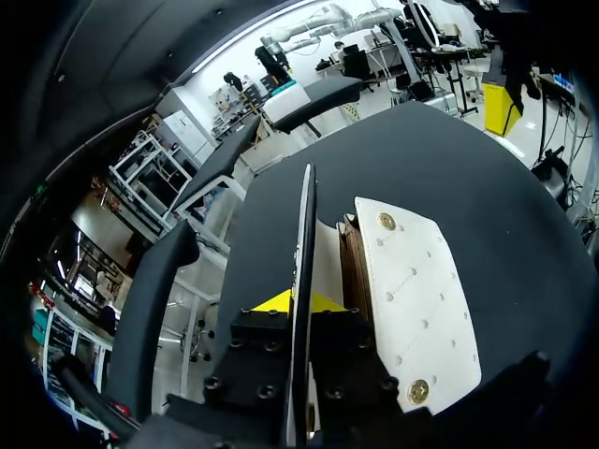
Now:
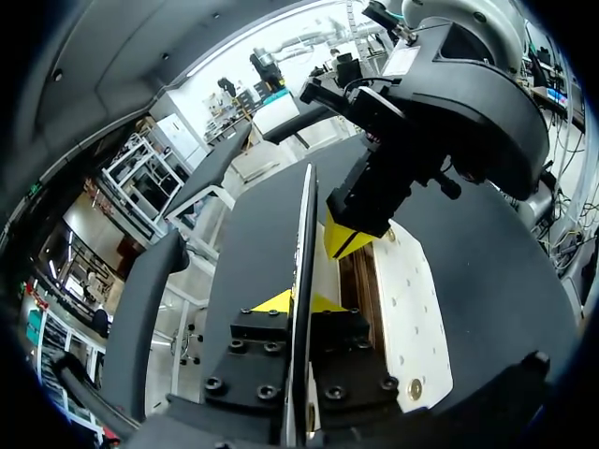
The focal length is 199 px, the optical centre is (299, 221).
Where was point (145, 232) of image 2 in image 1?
[154, 228]
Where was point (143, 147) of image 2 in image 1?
[150, 144]
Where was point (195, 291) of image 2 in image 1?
[205, 286]
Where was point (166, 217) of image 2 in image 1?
[174, 211]
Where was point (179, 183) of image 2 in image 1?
[187, 179]
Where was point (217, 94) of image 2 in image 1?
[224, 90]
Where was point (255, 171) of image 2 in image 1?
[265, 164]
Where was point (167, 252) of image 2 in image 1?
[174, 245]
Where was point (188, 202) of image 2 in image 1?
[197, 194]
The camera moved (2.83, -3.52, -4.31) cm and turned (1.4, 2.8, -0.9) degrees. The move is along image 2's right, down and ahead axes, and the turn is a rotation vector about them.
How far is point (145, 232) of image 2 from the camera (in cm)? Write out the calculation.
In image 1: (154, 228)
Lens distortion: too large to triangulate
Estimated depth ≈ 222.3 cm
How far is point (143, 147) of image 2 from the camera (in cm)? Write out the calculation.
In image 1: (150, 144)
Lens distortion: too large to triangulate
Estimated depth ≈ 272.7 cm
